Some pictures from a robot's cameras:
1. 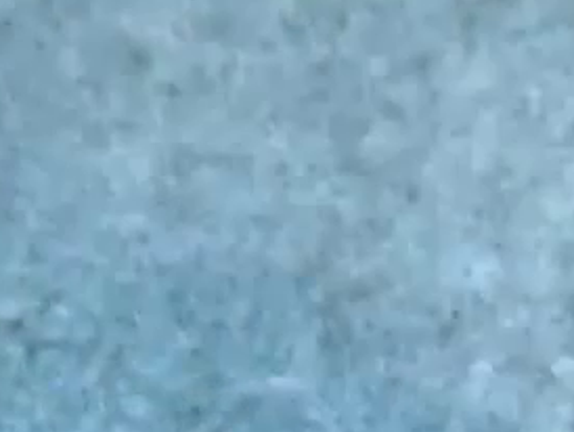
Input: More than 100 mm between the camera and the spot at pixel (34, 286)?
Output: Yes.
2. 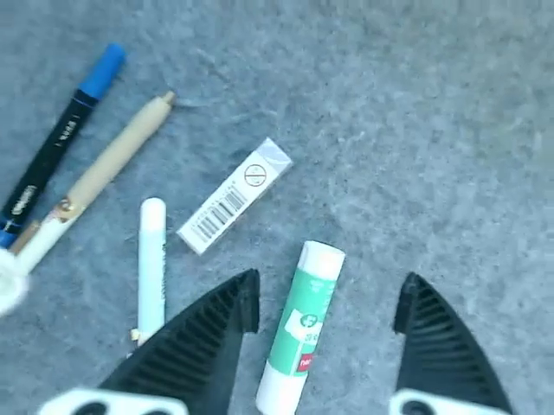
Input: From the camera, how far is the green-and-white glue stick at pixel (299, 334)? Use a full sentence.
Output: In this image, the depth of the green-and-white glue stick at pixel (299, 334) is roughly 175 mm.
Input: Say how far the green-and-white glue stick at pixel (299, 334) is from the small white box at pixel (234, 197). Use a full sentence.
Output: The distance of the green-and-white glue stick at pixel (299, 334) from the small white box at pixel (234, 197) is about 68 mm.
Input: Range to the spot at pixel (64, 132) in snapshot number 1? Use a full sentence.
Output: The spot at pixel (64, 132) in snapshot number 1 lies at roughly 130 mm from the camera.
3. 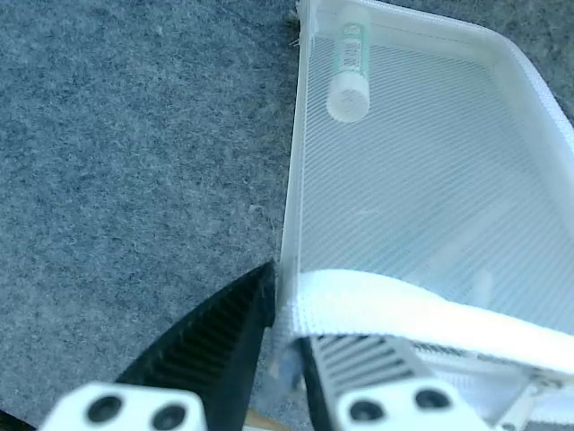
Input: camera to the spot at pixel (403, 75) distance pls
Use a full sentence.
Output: The estimated depth of the spot at pixel (403, 75) from the camera is 230 mm.
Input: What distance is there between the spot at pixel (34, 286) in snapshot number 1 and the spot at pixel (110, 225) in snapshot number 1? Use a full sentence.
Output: A straight line from the spot at pixel (34, 286) in snapshot number 1 to the spot at pixel (110, 225) in snapshot number 1 would be 14 mm long.
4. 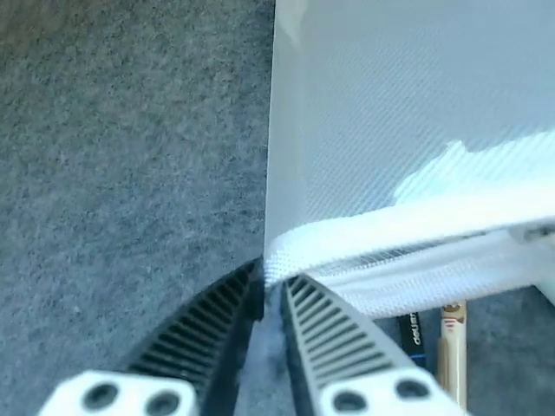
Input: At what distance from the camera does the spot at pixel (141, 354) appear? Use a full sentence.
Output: The estimated depth of the spot at pixel (141, 354) from the camera is 86 mm.
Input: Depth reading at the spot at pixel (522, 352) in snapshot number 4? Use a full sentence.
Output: The estimated depth of the spot at pixel (522, 352) in snapshot number 4 from the camera is 173 mm.
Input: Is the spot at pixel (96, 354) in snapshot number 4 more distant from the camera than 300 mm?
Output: No.
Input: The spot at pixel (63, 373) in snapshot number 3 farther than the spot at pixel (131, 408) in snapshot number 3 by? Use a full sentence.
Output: Measured from the camera, the spot at pixel (63, 373) in snapshot number 3 sits behind the spot at pixel (131, 408) in snapshot number 3 by 206 mm.
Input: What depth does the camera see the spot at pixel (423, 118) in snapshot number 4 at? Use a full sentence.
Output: The camera depth at the spot at pixel (423, 118) in snapshot number 4 is 200 mm.
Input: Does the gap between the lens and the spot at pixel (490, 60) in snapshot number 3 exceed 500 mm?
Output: No.
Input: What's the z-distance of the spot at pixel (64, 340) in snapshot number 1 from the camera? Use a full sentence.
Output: Seen from the camera, the spot at pixel (64, 340) in snapshot number 1 lies at a depth of 129 mm.
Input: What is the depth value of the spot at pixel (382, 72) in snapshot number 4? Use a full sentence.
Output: The estimated depth of the spot at pixel (382, 72) in snapshot number 4 from the camera is 216 mm.
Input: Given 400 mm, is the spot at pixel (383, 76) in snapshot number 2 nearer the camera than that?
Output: Yes.
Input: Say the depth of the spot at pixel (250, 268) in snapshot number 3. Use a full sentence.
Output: From the lens, the spot at pixel (250, 268) in snapshot number 3 is about 266 mm away.
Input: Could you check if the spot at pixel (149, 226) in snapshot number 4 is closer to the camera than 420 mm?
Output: Yes.
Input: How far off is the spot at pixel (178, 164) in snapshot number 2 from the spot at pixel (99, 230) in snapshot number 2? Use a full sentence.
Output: The distance from the spot at pixel (99, 230) in snapshot number 2 to the spot at pixel (178, 164) in snapshot number 2 is 50 mm.
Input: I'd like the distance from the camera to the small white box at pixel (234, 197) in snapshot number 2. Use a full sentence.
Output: The z-distance from the camera to the small white box at pixel (234, 197) in snapshot number 2 is 175 mm.
